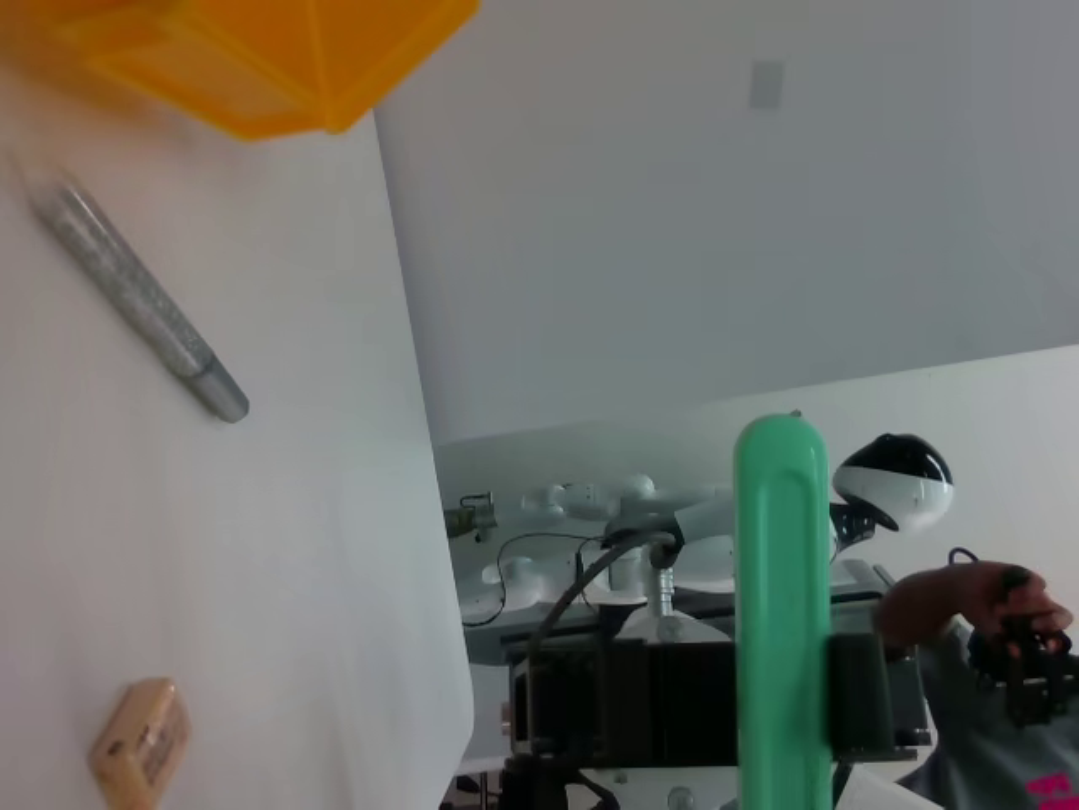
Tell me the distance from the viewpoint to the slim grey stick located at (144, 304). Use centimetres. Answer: around 32.5 centimetres
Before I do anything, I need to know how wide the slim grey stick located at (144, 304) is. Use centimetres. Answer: around 1.6 centimetres
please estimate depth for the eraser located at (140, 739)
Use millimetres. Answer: around 279 millimetres
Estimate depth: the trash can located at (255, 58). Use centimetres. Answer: around 30.5 centimetres
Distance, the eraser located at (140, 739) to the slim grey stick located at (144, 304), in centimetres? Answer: around 13.1 centimetres
